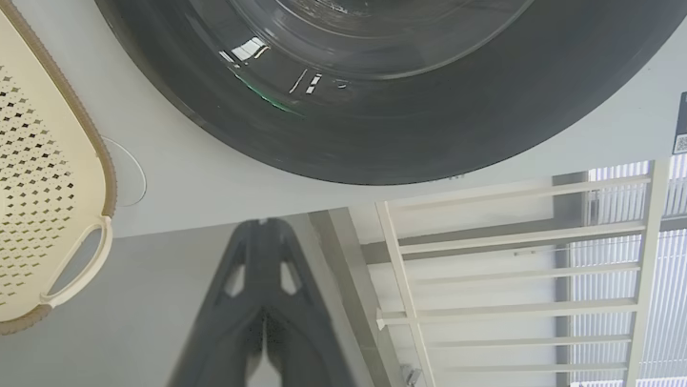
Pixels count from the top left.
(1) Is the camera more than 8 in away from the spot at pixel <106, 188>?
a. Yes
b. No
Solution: a
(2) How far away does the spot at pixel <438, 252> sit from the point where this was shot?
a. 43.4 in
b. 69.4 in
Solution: b
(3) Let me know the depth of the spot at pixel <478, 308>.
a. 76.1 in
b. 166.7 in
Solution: a
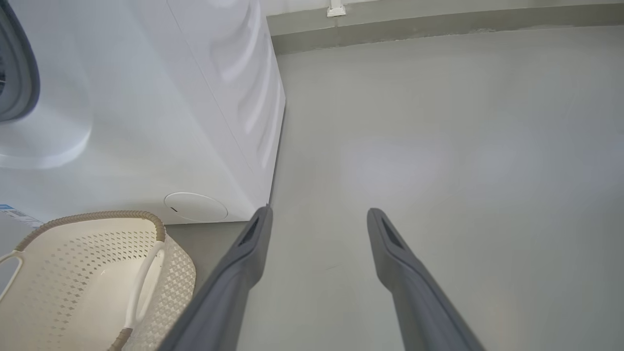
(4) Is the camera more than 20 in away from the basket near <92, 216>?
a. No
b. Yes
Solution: a
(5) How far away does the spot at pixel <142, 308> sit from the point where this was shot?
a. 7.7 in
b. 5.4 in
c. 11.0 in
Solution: c
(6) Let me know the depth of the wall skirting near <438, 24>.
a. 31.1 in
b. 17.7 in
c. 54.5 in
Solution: a
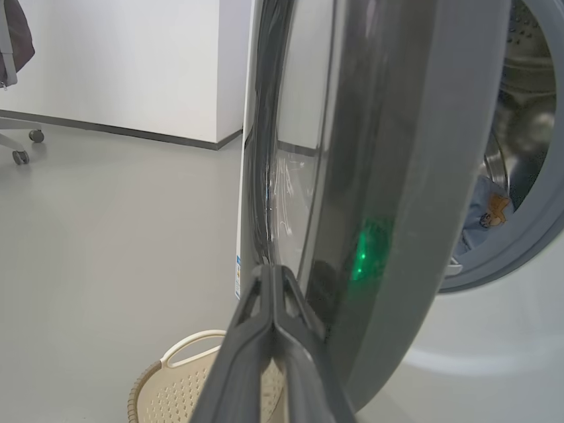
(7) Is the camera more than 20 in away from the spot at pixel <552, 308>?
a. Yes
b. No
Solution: b
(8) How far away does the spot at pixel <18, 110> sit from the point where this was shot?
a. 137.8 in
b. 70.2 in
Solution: b
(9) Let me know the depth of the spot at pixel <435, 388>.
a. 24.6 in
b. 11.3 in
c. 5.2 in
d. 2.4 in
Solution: b
